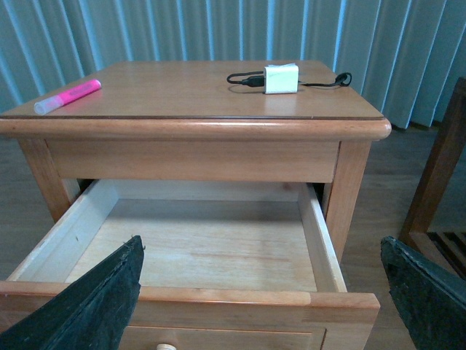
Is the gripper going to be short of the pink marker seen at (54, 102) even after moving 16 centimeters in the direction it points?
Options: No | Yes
Yes
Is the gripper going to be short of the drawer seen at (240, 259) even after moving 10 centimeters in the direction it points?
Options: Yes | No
Yes
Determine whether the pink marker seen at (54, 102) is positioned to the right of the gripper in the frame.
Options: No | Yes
No
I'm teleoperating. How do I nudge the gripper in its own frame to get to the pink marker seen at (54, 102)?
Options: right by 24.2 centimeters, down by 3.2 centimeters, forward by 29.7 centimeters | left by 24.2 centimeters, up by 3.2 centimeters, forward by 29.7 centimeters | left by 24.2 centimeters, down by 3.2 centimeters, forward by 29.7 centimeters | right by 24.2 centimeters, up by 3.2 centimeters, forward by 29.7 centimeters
left by 24.2 centimeters, down by 3.2 centimeters, forward by 29.7 centimeters
